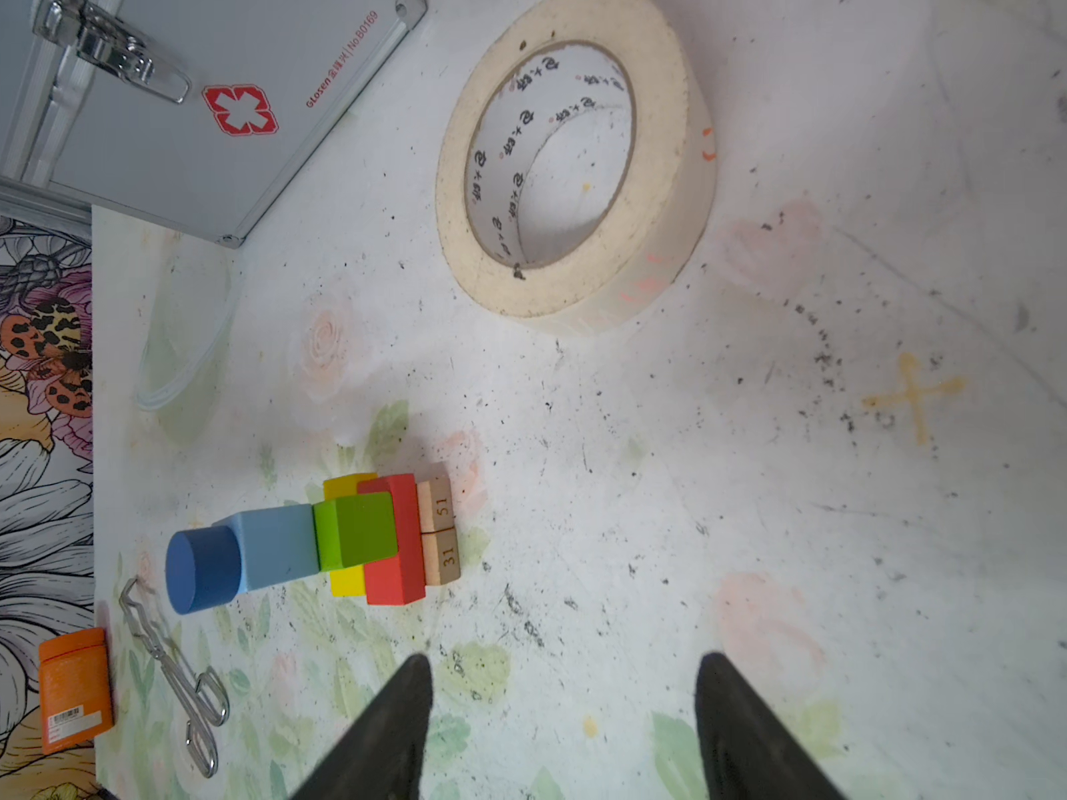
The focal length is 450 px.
To fit around the dark blue cylinder, the fingers should spread 3.1 centimeters.
Relative to the camera, the light blue cube sits at a depth of 19.2 centimeters.
